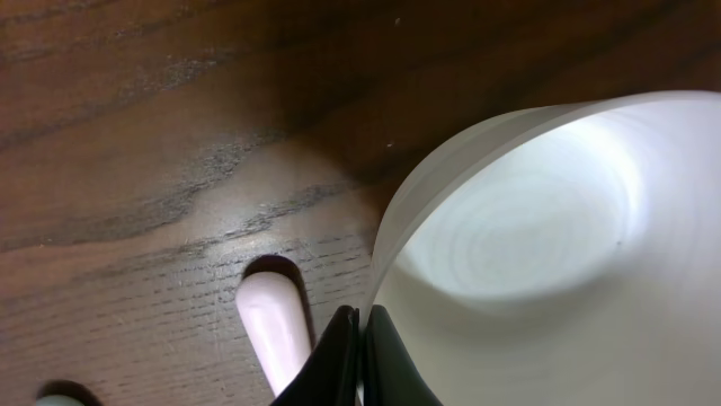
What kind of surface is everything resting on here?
It looks like a dark brown wooden surface with visible grain.
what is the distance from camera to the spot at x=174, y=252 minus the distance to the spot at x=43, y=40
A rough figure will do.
Approximately 29 mm.
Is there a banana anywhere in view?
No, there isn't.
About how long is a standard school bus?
A full-size school bus is usually around 11 to 12 meters long, or about 35 to 40 feet.
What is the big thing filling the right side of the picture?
It is a smooth, white, round bowl or similar open dish.
